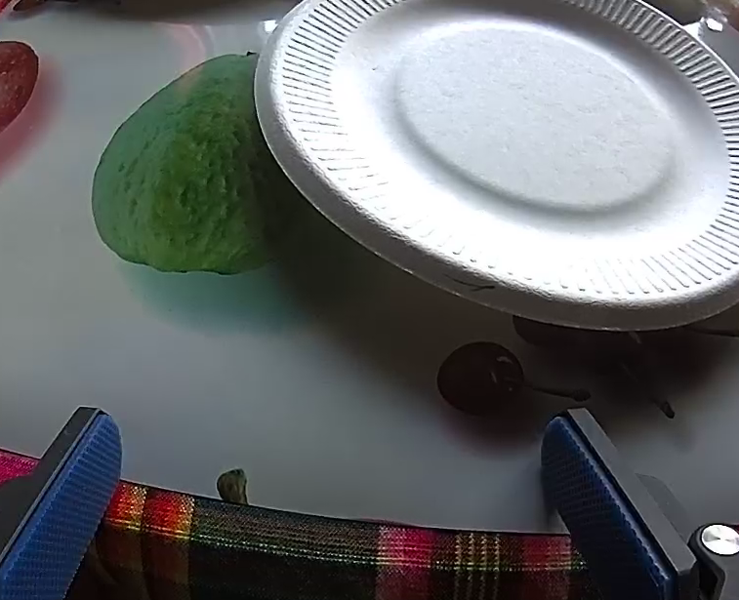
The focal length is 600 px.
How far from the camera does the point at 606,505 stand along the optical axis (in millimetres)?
87

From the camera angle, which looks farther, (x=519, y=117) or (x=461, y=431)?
(x=519, y=117)

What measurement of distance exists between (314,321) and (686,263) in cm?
9.6

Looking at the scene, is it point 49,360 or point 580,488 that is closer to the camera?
point 580,488

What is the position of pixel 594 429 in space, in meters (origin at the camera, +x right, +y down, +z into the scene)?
(0.042, 0.024, 0.104)

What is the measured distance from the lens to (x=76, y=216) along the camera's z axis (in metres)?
0.148

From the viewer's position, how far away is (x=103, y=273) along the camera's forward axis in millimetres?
139

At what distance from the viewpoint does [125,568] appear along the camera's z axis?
4.34 inches

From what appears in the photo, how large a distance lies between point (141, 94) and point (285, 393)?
0.114 meters

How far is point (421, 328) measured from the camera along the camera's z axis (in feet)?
0.448

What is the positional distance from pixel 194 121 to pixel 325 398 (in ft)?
0.318

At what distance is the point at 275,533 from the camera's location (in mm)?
111

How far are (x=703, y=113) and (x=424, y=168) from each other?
0.362ft

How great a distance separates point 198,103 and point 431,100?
2.87 inches

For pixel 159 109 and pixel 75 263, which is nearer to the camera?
pixel 75 263

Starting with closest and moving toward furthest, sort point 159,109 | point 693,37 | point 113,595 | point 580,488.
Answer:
point 580,488 < point 113,595 < point 159,109 < point 693,37

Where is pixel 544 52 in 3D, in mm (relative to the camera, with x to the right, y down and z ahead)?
(65, -88, 198)

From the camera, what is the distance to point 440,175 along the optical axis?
6.31 inches

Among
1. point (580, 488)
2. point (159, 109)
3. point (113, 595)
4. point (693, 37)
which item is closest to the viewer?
point (580, 488)

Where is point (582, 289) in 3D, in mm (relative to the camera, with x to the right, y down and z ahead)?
(48, -2, 129)

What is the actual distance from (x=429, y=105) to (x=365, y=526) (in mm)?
123

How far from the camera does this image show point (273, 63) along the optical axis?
0.166 m

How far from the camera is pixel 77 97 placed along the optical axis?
17.5 centimetres
